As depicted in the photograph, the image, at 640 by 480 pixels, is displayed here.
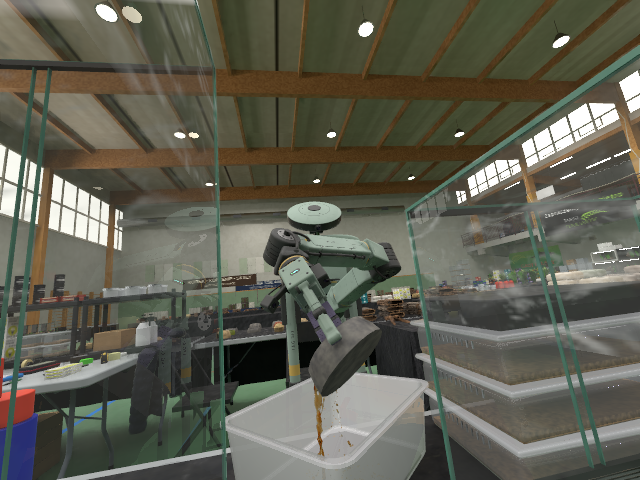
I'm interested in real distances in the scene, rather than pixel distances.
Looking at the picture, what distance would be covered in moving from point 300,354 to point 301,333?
97.8cm

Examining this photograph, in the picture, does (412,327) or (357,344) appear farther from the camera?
(412,327)

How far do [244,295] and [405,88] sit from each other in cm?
1672.8

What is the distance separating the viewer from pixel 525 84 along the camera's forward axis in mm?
12239

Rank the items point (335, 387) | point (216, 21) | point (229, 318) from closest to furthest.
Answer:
point (335, 387) → point (229, 318) → point (216, 21)

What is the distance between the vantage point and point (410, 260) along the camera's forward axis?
2312.4 cm

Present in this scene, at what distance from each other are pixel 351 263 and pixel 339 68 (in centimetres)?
1205.4

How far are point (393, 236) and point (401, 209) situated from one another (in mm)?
2386

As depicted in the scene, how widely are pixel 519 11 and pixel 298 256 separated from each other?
13279 millimetres

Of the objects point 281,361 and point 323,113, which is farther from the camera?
point 323,113

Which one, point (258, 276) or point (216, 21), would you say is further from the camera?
point (258, 276)

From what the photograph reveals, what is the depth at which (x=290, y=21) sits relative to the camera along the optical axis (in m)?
8.65

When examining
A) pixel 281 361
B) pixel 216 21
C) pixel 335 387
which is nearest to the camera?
pixel 335 387

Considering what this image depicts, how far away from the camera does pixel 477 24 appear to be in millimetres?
9402

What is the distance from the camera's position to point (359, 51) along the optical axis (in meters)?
9.99

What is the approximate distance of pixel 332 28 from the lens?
29.594 ft

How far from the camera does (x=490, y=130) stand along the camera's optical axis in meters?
16.25

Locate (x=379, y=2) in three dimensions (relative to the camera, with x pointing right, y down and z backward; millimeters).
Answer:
(1820, -7266, -8353)

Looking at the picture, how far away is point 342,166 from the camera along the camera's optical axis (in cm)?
1894.2

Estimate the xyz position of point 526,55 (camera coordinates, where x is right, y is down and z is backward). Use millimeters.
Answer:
(8282, -7400, -10949)

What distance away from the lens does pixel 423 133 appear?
15840 millimetres

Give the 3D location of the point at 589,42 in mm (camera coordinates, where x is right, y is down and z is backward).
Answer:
(10493, -7690, -10629)

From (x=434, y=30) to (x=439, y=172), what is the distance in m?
13.53
